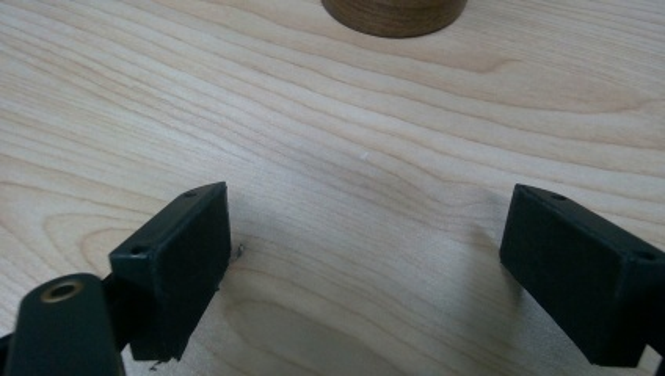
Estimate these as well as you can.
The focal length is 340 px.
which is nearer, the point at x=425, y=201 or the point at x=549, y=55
the point at x=425, y=201
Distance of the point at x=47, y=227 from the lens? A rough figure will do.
10 cm
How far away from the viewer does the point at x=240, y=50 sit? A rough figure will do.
14 cm
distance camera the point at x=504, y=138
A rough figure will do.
12 cm
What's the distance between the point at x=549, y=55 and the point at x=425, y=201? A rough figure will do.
9 cm
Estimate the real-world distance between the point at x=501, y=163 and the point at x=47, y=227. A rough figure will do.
15 cm
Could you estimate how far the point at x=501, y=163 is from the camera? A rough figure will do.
11 cm
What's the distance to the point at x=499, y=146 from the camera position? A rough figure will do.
12 cm
